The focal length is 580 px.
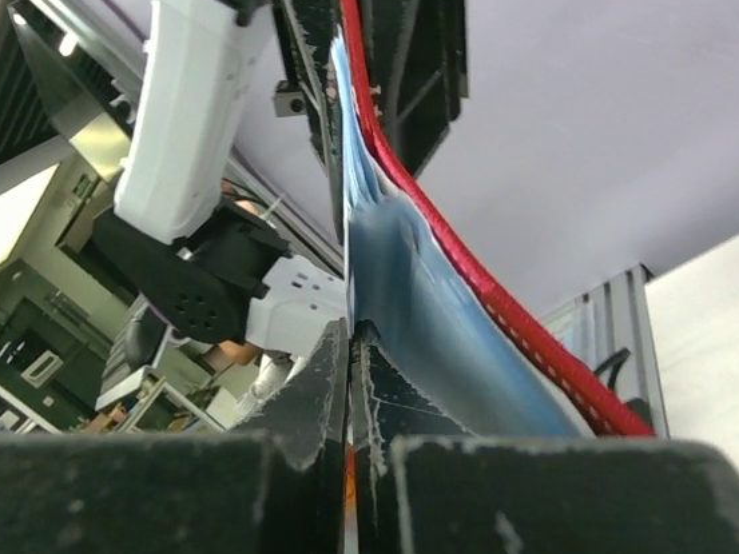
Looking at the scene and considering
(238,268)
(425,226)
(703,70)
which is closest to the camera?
(425,226)

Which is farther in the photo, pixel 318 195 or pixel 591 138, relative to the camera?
pixel 318 195

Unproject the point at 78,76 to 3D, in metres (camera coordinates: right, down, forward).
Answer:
(-0.295, -0.203, 0.572)

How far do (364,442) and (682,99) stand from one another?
0.613 m

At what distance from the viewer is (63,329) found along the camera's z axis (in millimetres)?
4606

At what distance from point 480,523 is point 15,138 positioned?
4.785 meters

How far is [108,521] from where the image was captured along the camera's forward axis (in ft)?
0.102

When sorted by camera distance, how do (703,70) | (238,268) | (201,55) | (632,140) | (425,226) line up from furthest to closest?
1. (632,140)
2. (703,70)
3. (238,268)
4. (201,55)
5. (425,226)

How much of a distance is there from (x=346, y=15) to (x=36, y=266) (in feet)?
17.053

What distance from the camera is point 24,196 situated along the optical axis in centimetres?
430.6

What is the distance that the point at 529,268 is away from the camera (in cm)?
72.8

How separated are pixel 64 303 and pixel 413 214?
203.36 inches

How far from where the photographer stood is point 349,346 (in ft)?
0.406

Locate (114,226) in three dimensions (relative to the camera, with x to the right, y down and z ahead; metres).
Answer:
(-0.174, -0.035, 0.389)

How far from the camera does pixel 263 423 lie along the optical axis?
83 mm

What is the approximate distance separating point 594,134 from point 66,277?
4913 mm

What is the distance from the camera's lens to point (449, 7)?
8.05 inches

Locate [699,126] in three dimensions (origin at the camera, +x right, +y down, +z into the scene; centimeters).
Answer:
(32.9, -15.1, 57.7)

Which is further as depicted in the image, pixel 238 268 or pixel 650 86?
pixel 650 86

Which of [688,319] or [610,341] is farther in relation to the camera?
[610,341]

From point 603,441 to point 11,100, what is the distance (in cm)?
442.6

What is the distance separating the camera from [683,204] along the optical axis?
62.6 cm

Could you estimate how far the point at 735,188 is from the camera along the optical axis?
1.967ft
